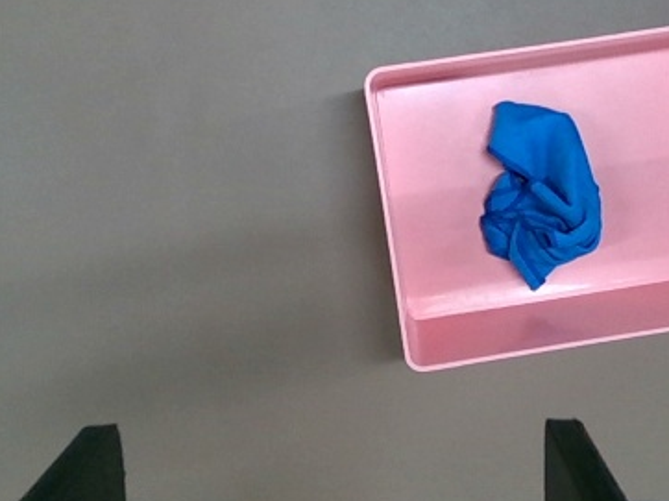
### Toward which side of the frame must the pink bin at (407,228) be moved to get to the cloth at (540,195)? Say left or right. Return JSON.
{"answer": "right"}

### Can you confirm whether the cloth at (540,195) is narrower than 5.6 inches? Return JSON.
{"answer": true}

